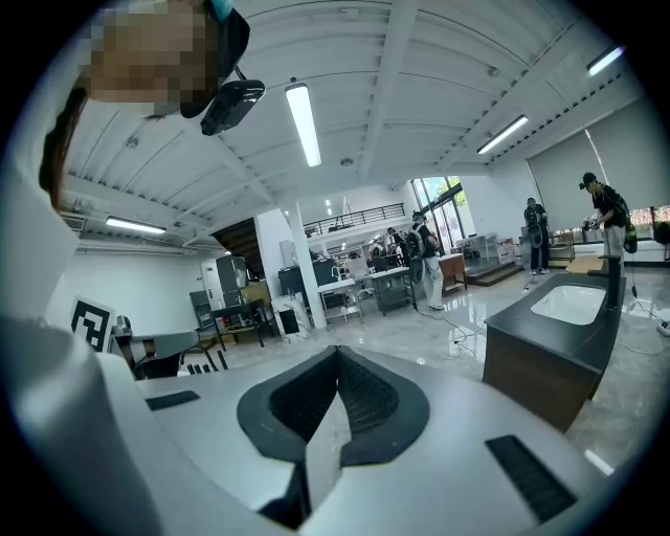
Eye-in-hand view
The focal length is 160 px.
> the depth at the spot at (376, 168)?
roughly 114.9 inches
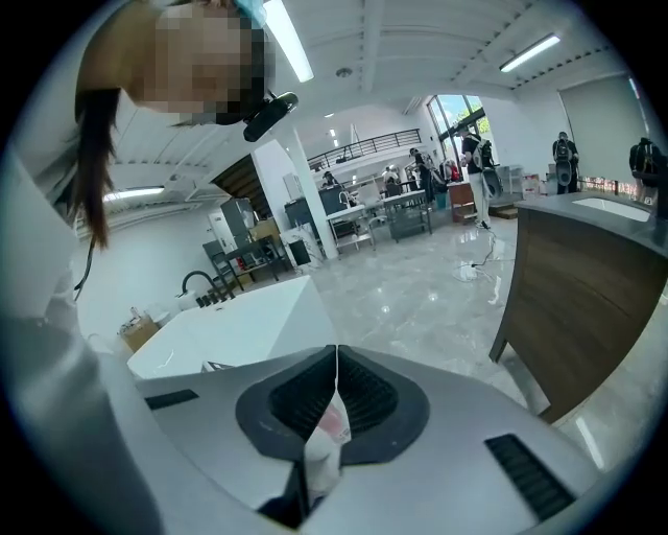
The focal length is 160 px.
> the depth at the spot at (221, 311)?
roughly 32.2 inches
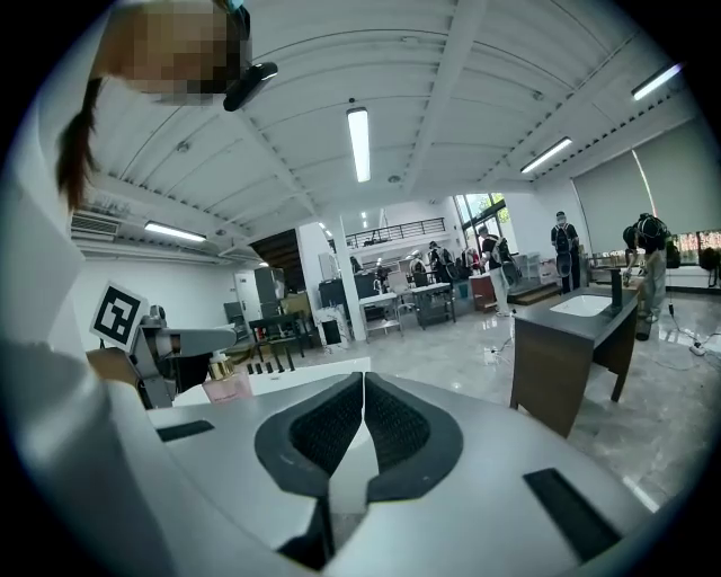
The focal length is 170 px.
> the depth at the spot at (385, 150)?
roughly 80.0 inches
